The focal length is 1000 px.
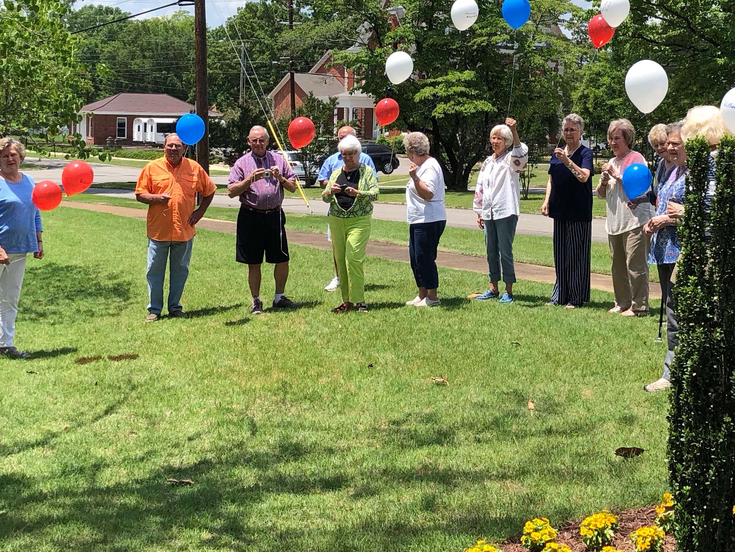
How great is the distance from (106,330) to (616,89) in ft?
75.1

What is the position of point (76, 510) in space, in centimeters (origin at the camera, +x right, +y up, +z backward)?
(-145, -116, -532)

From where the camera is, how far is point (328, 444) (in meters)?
6.19

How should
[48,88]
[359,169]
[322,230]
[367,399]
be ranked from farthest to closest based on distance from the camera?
[322,230]
[48,88]
[359,169]
[367,399]

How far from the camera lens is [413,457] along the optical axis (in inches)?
232

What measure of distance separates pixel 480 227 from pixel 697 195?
17218 mm

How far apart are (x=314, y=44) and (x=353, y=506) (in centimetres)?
3596

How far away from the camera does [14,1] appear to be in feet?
36.9

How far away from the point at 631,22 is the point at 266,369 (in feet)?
68.6

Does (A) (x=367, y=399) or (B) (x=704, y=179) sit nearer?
(B) (x=704, y=179)

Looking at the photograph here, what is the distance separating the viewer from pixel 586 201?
32.2 ft

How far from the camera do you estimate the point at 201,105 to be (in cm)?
2298

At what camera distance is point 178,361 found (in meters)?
8.39

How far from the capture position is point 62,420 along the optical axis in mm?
6952

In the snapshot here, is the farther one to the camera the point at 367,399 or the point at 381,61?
the point at 381,61

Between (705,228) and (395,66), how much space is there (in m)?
10.9

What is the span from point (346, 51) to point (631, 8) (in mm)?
14477

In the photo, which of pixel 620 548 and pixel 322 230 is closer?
pixel 620 548

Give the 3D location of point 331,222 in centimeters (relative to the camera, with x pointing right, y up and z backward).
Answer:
(-34, 53, -966)

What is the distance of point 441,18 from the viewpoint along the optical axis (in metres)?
34.2

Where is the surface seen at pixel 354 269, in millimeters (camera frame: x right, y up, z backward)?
(-123, 82, -9899)

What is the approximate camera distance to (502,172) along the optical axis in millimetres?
10077

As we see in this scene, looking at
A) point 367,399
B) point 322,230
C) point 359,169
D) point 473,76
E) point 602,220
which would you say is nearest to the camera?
point 367,399
